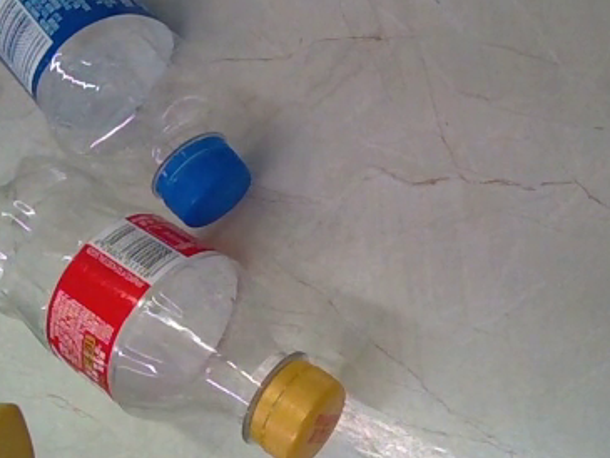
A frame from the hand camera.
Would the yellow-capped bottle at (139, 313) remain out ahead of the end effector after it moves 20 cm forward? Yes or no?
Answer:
no
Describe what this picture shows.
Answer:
Two clear plastic bottles, one with a blue cap and one with a yellow cap and a red label, lie on a pale, marble-like surface with reddish-brown veins, and part of a yellow object shows at the lower left edge.
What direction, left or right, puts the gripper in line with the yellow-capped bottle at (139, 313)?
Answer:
left
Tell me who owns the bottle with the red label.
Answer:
I can't tell from the photo who owns that bottle.
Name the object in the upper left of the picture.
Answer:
It is a clear plastic bottle with a blue cap and a blue and white label.
